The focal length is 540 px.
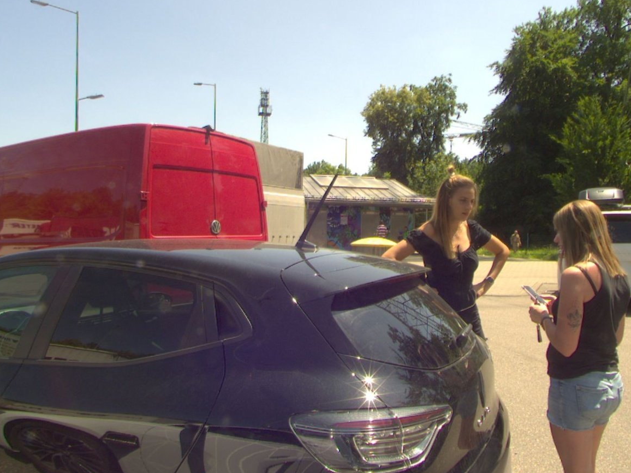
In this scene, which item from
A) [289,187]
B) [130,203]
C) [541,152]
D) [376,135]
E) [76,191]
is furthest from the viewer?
[376,135]

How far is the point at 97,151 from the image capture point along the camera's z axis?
5.27 metres

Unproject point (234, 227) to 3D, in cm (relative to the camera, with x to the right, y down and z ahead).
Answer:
(-88, -9, 574)

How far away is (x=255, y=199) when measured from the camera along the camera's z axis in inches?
240

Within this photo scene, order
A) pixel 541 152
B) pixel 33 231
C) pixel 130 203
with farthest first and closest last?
pixel 541 152 > pixel 33 231 > pixel 130 203

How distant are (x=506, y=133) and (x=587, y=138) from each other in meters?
17.7

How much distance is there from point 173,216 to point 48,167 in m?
1.81

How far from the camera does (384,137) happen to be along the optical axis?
207 ft

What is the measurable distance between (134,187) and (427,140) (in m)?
62.9

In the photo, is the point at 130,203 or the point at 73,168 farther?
the point at 73,168

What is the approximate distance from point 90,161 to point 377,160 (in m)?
60.7

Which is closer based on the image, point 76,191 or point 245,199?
point 76,191

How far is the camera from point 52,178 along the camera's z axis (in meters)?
5.70

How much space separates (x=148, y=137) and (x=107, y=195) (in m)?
0.69

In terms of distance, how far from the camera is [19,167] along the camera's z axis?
6.18 m

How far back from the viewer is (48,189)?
574 cm

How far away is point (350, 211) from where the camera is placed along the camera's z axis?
29774 millimetres

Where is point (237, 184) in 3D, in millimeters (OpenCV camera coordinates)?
(-854, -553, 5837)

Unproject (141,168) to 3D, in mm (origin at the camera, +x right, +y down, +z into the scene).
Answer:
(-1616, -603, 4920)

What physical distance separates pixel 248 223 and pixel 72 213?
71.1 inches

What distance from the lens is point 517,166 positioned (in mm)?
49104

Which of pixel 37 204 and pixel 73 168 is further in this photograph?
pixel 37 204

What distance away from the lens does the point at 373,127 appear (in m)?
64.5
